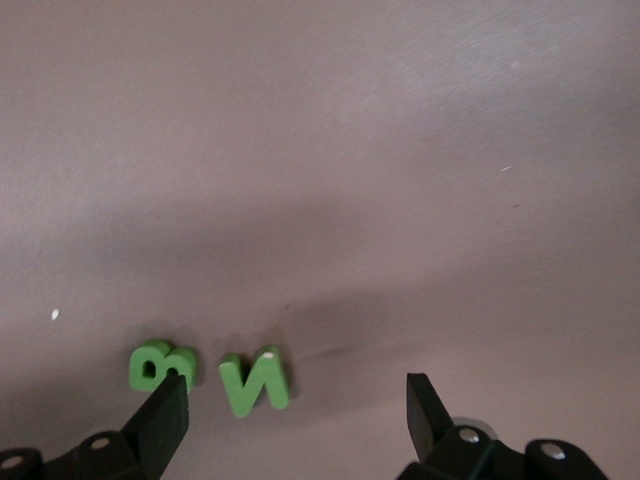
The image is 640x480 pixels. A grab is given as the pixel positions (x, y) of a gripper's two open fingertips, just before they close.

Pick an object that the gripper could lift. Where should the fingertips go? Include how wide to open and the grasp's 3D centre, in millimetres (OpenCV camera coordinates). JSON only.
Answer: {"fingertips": [[208, 389], [306, 368]], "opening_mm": 53, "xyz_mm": [-34, 71, 199]}

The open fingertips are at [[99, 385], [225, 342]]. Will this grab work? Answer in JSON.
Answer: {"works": false, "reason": "blocked"}

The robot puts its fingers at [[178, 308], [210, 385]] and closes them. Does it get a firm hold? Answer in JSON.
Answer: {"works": false, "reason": "slips"}

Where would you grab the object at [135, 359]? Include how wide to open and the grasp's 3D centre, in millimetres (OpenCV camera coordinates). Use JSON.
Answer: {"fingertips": [[141, 320], [177, 396]], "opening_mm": 45, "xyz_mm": [-83, 60, 197]}

